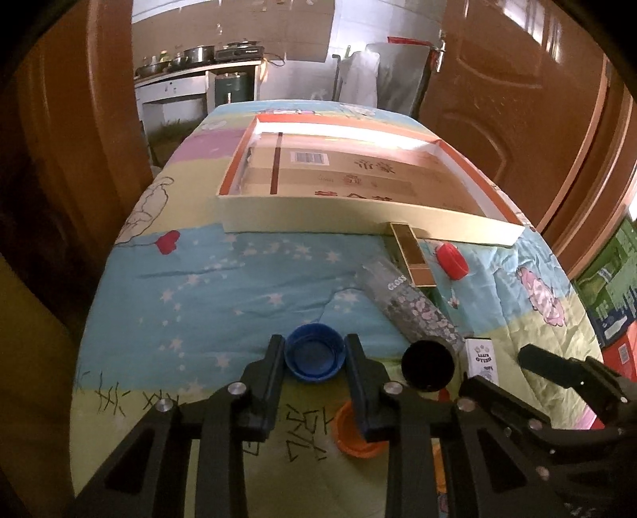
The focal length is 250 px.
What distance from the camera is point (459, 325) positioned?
0.445 feet

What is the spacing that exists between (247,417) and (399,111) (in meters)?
1.669

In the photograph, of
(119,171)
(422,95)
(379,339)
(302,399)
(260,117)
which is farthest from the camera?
(422,95)

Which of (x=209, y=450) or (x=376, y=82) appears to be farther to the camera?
(x=376, y=82)

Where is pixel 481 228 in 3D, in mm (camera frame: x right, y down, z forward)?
(156, -47, 188)

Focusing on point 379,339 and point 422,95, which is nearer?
point 379,339

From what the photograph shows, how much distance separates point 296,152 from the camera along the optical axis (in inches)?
10.12

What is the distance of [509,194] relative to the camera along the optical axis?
525 mm

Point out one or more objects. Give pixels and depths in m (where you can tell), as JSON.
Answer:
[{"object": "kitchen counter", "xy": [191, 71]}, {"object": "quilt", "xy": [239, 287], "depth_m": 0.147}, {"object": "tray", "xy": [303, 217], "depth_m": 0.172}, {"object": "blue cap", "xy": [315, 358], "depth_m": 0.120}]

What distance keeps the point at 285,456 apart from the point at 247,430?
44 millimetres

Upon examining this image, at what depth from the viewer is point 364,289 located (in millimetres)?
157

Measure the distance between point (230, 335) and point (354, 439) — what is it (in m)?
0.084

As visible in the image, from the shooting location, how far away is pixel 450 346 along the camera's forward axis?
4.39 inches

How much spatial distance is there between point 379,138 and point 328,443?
0.383m

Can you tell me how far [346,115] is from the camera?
0.430m

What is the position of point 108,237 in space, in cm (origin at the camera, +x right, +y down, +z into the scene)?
(-18.7, -3.7, 15.9)

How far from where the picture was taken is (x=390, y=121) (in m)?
0.472

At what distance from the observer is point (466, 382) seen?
0.322ft
